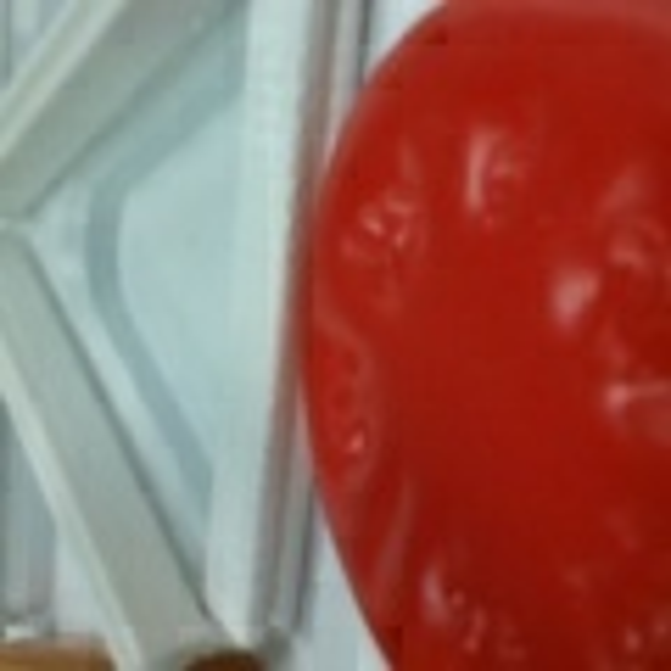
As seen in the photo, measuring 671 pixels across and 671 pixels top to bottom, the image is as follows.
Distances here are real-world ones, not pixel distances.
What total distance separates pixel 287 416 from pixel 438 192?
0.039 m

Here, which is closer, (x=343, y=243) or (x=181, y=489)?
(x=343, y=243)

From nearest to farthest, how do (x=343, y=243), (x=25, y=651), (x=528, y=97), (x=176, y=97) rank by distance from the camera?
(x=528, y=97) → (x=343, y=243) → (x=176, y=97) → (x=25, y=651)

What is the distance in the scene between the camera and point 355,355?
3.28 inches

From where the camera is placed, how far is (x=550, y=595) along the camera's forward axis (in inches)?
2.37

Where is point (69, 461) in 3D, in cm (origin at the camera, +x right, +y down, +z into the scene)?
(-4.1, 1.4, 11.8)

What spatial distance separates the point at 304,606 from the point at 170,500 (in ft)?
0.081

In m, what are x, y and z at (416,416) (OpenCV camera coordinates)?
(0.005, 0.005, 0.074)

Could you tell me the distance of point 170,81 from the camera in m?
0.112

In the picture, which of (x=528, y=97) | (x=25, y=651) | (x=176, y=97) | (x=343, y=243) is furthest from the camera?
(x=25, y=651)

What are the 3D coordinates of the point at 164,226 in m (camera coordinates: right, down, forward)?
(-0.029, -0.020, 0.126)

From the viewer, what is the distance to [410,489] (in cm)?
7.6

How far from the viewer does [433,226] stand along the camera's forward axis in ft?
0.228

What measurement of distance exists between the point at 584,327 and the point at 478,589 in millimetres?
24

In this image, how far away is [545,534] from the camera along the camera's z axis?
0.060 meters

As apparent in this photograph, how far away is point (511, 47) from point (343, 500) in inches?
1.87

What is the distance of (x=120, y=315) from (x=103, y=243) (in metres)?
0.012

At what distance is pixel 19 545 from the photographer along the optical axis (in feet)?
0.544

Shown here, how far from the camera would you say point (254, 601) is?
104 mm

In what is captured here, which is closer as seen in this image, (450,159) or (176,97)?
(450,159)

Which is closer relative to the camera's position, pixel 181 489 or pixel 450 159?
pixel 450 159

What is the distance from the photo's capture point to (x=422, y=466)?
0.074 metres

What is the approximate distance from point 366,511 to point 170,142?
0.064 metres
